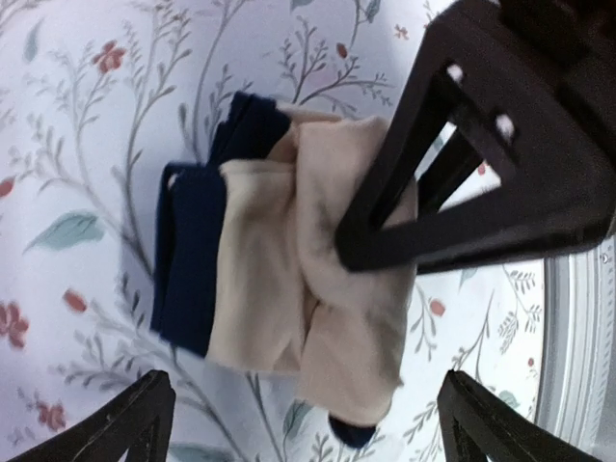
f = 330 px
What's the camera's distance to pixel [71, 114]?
0.092 m

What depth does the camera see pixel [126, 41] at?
0.100 m

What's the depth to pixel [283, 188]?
0.104 m

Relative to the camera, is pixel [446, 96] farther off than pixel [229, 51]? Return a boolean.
false

